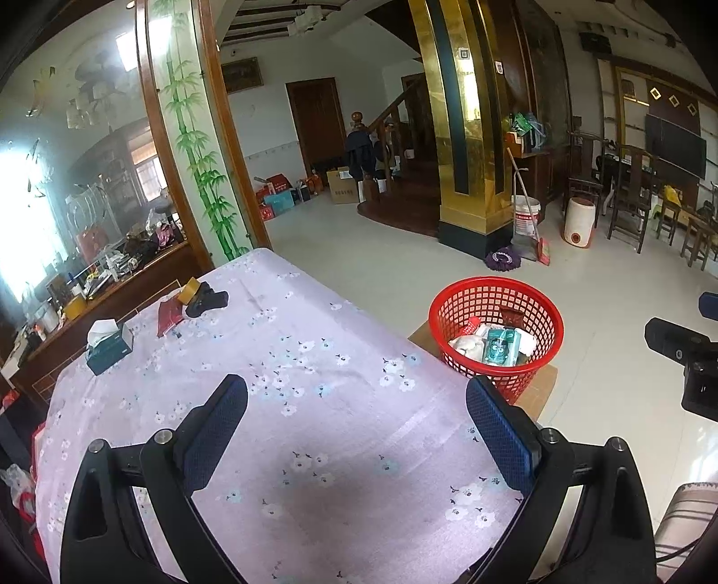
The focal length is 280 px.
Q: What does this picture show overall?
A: A wide-angle view from a gripper over a cloth-covered table in a home, with a red basket beside it and a staircase, a shiny pillar and wooden chairs in the background.
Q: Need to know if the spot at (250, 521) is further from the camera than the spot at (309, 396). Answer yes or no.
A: No.
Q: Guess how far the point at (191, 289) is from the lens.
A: 0.627 meters.
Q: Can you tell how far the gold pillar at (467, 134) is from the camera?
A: 1.508 meters.
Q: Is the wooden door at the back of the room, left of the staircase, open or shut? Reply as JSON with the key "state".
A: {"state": "shut"}
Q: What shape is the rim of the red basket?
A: Round
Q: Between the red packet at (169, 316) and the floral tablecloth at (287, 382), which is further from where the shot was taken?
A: The red packet.
